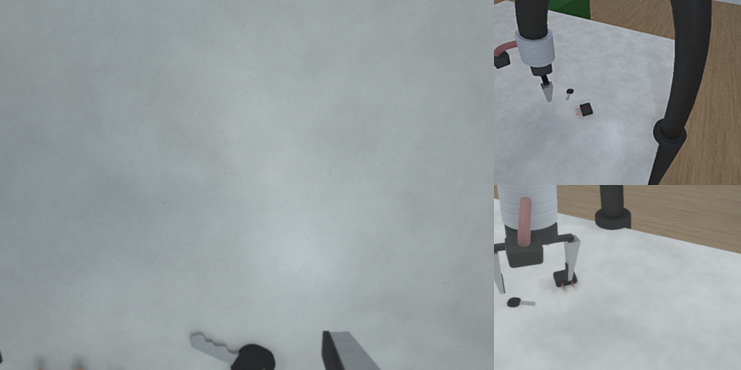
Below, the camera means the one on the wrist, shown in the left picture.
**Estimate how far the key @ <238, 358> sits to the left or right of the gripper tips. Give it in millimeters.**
Measured sideways from the fingers, the position of the key @ <238, 358> is 21 mm right.

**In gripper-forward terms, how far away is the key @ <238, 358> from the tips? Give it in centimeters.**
The fingertips would draw even with the key @ <238, 358> after a forward move of 7.4 cm.

